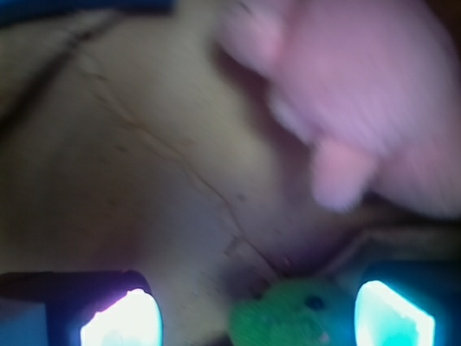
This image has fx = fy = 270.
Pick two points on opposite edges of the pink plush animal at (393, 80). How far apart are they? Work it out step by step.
Actual size ≈ 4.1 cm
Endpoints: (300, 138), (453, 44)
Apparent size = sqrt((453 - 300)^2 + (138 - 44)^2) = 180 px
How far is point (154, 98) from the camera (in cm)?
8.2
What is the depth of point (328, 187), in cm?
6.4
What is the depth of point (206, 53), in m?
0.082
